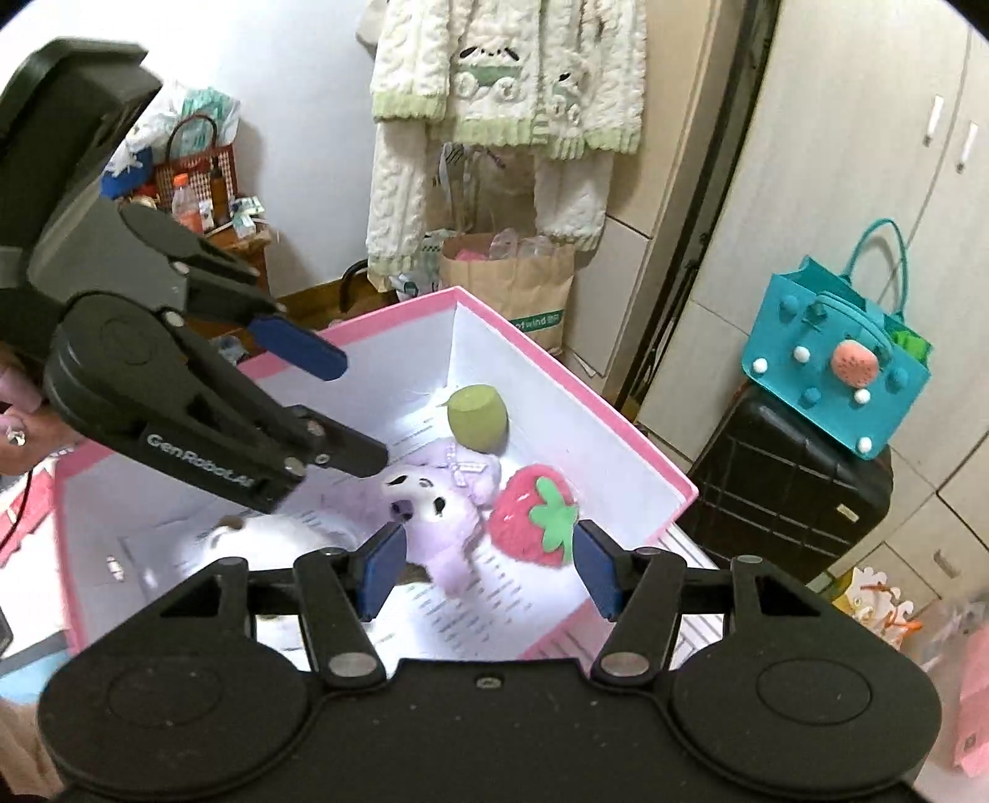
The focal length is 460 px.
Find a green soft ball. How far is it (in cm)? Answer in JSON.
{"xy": [475, 411], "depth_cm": 30.0}
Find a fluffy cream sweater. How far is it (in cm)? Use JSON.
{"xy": [547, 76], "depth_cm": 66.1}
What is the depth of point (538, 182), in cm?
98.4
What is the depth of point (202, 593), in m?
0.07
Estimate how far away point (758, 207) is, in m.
0.67
